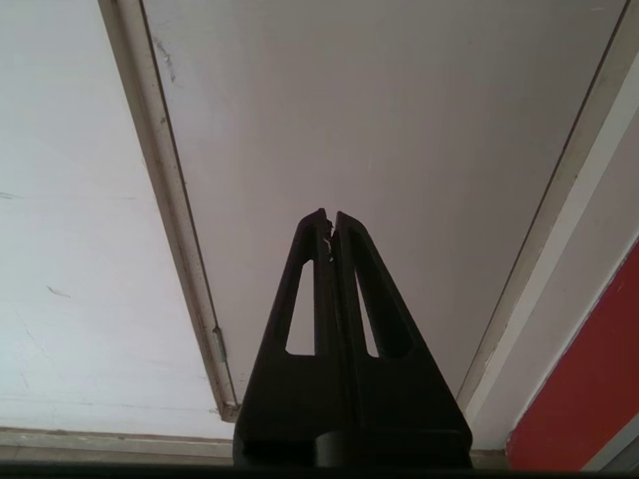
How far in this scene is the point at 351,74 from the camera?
0.51m

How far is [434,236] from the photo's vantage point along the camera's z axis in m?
0.67

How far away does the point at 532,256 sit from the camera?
2.263ft

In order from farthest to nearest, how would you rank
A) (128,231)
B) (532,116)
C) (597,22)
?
(128,231), (532,116), (597,22)

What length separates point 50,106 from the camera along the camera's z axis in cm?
50.5

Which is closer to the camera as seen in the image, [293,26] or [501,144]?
[293,26]

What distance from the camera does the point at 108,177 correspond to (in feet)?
1.87

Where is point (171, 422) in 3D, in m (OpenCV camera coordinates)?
(-0.361, 0.449, 1.038)

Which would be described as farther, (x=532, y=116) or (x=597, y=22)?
(x=532, y=116)

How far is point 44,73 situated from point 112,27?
10.1 cm

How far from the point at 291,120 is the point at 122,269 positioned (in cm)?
37.2

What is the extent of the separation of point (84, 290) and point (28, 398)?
48.6 centimetres

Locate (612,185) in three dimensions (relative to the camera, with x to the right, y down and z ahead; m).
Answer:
(0.364, -0.067, 0.565)

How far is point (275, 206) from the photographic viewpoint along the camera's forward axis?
2.072 ft

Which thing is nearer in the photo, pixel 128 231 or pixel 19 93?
pixel 19 93

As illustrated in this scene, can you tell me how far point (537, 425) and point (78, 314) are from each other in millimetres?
900

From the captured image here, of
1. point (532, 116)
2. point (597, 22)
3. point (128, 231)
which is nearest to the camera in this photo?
point (597, 22)

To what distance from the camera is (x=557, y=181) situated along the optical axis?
23.80 inches

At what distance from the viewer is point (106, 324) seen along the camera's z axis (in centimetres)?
78.3

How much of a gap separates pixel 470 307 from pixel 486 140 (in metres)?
0.32

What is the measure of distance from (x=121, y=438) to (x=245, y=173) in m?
0.89

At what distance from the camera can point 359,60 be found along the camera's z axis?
0.50 m

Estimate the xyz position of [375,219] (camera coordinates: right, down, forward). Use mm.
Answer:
(81, -30, 644)
